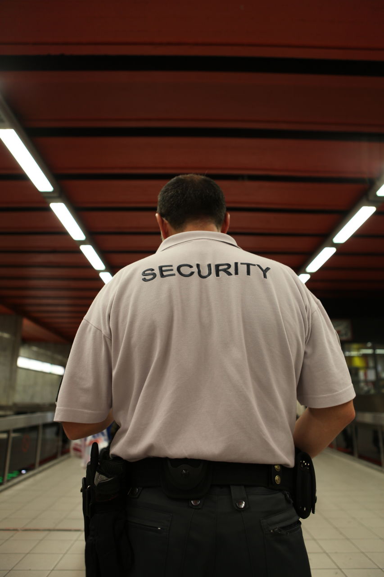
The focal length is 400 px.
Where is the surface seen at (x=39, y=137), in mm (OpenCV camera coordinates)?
(-1576, -1560, 4090)

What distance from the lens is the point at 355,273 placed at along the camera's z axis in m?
8.55

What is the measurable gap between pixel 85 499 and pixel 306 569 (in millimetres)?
547

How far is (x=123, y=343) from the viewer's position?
1.01 metres

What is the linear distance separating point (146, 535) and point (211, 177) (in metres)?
4.55

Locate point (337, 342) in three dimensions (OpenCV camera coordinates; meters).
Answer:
(0.42, 0.16, 1.15)

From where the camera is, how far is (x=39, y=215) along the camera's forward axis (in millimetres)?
5926

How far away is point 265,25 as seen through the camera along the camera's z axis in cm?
289

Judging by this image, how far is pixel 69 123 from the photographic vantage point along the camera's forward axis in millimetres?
3949

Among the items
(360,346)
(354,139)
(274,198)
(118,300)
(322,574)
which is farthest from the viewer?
(360,346)

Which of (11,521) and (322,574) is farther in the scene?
(11,521)

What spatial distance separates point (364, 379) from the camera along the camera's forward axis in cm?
1066

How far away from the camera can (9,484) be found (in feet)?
20.5

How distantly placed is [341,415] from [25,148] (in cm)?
412

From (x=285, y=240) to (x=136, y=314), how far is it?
6.23 metres

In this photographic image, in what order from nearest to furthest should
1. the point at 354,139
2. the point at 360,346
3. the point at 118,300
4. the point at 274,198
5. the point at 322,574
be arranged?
the point at 118,300, the point at 322,574, the point at 354,139, the point at 274,198, the point at 360,346

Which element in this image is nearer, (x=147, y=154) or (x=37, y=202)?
(x=147, y=154)

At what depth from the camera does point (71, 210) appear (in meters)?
5.59

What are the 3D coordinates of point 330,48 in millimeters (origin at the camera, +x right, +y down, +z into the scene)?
(1076, -1861, 3074)

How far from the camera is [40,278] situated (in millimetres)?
9023

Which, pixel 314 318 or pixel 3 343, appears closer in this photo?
pixel 314 318

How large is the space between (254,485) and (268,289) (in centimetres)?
48

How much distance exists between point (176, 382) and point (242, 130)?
3677 millimetres
